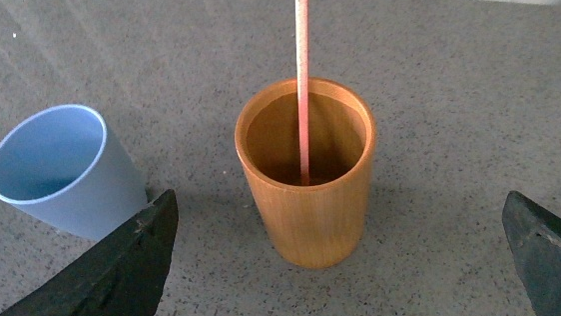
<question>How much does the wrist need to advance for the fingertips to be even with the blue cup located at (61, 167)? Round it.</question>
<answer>17 centimetres.</answer>
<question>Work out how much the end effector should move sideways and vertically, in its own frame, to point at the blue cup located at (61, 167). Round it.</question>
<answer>20 centimetres left, then 13 centimetres down.</answer>
